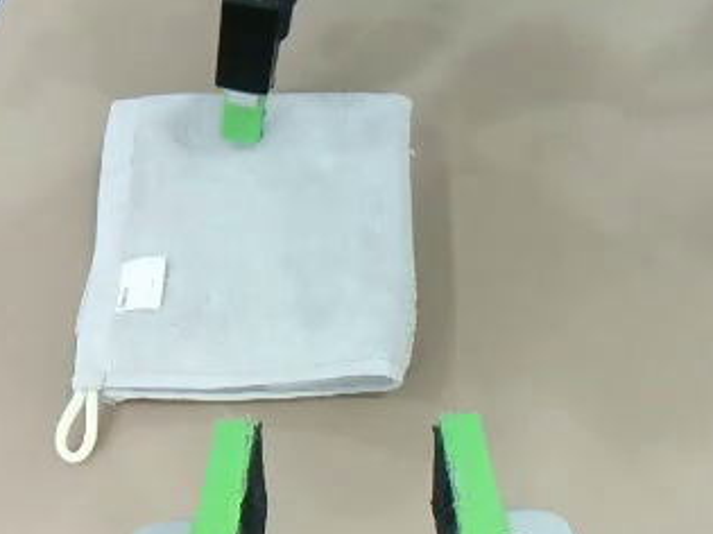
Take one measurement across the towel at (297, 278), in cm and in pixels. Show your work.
Actual span: about 17.9 cm
Opposite edges: (89, 278), (413, 278)
Span in the image = 413 - 89 = 324 px
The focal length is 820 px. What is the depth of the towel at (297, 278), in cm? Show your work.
Distance = focal length * actual span / span in the image = 820 * 17.9 / 324 = 45.3 cm
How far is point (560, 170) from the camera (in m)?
0.47
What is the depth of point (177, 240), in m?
0.45
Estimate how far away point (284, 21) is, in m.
0.39
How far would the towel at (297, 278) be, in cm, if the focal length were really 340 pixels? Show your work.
Distance = focal length * actual span / span in the image = 340 * 17.9 / 324 = 18.8 cm
